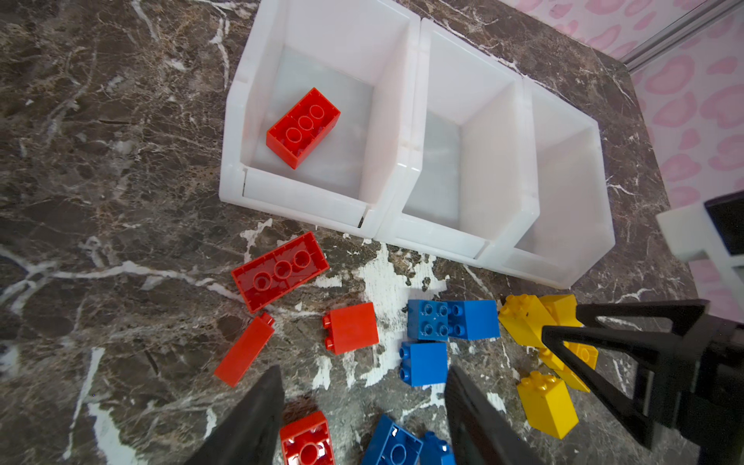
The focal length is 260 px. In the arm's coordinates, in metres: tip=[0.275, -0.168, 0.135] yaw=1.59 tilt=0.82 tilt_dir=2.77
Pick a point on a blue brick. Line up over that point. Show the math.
Blue brick: pixel (393, 448)
Going straight down, the gripper lands at: (299, 345)
Error right in the picture ≈ 0.072 m
Error up in the picture ≈ -0.069 m
Picture right, in the arm's axes = (cos(yaw), sin(yaw)) = (cos(1.59), sin(1.59)) = (-0.019, 1.000)
Picture up, in the arm's axes = (-sin(yaw), cos(yaw)) = (-1.000, -0.019)
Move = error right × picture right + error up × picture up = 0.072 × (-0.019, 1.000) + (-0.069) × (-1.000, -0.019) = (0.068, 0.073) m
Goal = tip + move = (0.275, -0.168) + (0.068, 0.073) = (0.343, -0.095) m
Length of the move = √(0.068² + 0.073²) = 0.100 m
Lined up before moving (within 0.02 m)? 0.100 ≥ 0.02, so no
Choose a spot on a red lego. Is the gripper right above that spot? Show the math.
Red lego: pixel (350, 323)
Going straight down, the gripper lands at: (299, 345)
Error right in the picture ≈ 0.037 m
Error up in the picture ≈ 0.015 m
Picture right, in the arm's axes = (cos(yaw), sin(yaw)) = (cos(1.59), sin(1.59)) = (-0.019, 1.000)
Picture up, in the arm's axes = (-sin(yaw), cos(yaw)) = (-1.000, -0.019)
Move = error right × picture right + error up × picture up = 0.037 × (-0.019, 1.000) + 0.015 × (-1.000, -0.019) = (-0.016, 0.037) m
Goal = tip + move = (0.275, -0.168) + (-0.016, 0.037) = (0.259, -0.131) m
Length of the move = √((-0.016)² + 0.037²) = 0.040 m
Lined up (within 0.02 m)? 0.040 ≥ 0.02, so no
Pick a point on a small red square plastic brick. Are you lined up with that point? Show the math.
Small red square plastic brick: pixel (306, 124)
Going straight down, the gripper lands at: (299, 345)
Error right in the picture ≈ -0.008 m, after correcting for the viewing angle (in raw pixels, the point is right of the landing spot)
Error up in the picture ≈ 0.174 m
Picture right, in the arm's axes = (cos(yaw), sin(yaw)) = (cos(1.59), sin(1.59)) = (-0.019, 1.000)
Picture up, in the arm's axes = (-sin(yaw), cos(yaw)) = (-1.000, -0.019)
Move = error right × picture right + error up × picture up = -0.008 × (-0.019, 1.000) + 0.174 × (-1.000, -0.019) = (-0.174, -0.011) m
Goal = tip + move = (0.275, -0.168) + (-0.174, -0.011) = (0.101, -0.179) m
Length of the move = √((-0.174)² + (-0.011)²) = 0.174 m
Lined up (within 0.02 m)? 0.174 ≥ 0.02, so no
